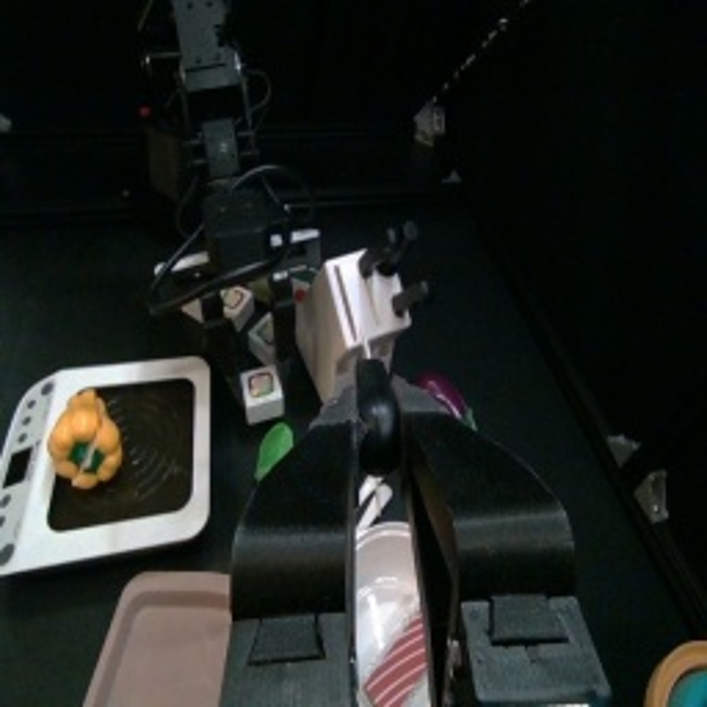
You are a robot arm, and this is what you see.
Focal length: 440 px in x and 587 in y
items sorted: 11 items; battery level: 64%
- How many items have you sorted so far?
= 11 items.
- Tell me which of pixel 100,51 and pixel 125,675 sits nearer to the lens.
= pixel 125,675
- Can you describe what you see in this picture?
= A black gripper reaches over a dark table set with toy kitchen items, while another robot arm stands at the far side near some small white blocks.
- Tell me the distance from the viewpoint to the yellow pepper at 89,434. Use inches.
= 14.5
- Which object has the greater depth, pixel 42,191 or pixel 388,285?
= pixel 42,191
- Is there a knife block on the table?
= Yes, there is.
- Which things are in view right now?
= I can see a toy cooktop, an orange-yellow pepper, a knife block, small white blocks, a pinkish tray, a plate with something red-and-white striped, a purple vegetable, a green utensil end and another robot arm.
